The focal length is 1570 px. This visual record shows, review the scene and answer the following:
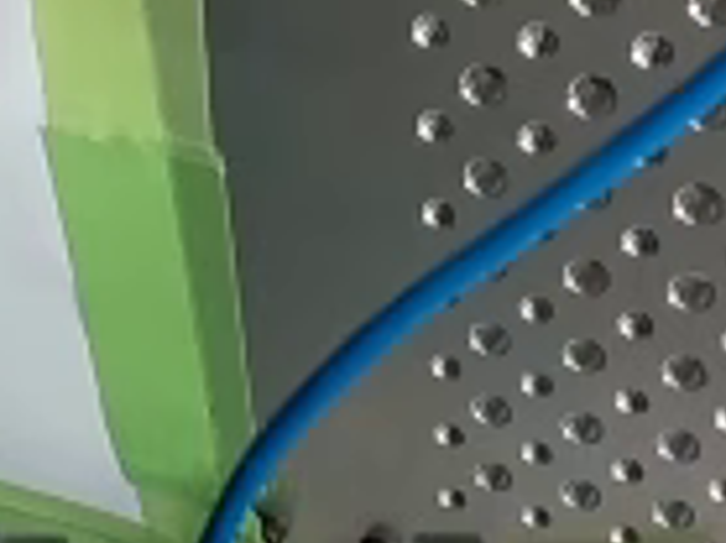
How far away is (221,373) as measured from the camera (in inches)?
14.65

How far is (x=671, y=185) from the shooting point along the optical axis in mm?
299

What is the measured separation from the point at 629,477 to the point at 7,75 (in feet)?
0.528

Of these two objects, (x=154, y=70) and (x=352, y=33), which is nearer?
(x=352, y=33)

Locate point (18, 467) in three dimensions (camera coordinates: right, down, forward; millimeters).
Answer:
(-96, 54, 429)

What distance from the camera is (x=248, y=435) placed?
1.252 ft

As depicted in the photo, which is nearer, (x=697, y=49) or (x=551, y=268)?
(x=697, y=49)

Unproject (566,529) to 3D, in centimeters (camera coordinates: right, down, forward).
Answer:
(4.6, 5.9, 36.1)

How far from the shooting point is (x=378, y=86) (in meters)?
0.308

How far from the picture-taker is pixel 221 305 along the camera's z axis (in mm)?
359

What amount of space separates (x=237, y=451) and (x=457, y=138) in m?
0.116

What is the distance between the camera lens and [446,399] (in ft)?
1.150

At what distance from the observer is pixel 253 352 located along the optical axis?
1.195 ft

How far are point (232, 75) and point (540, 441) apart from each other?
10.4 centimetres

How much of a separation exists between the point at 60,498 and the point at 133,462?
41mm

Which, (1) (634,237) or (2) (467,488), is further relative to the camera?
(2) (467,488)

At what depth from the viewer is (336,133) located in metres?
0.318

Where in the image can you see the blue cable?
[577, 185]
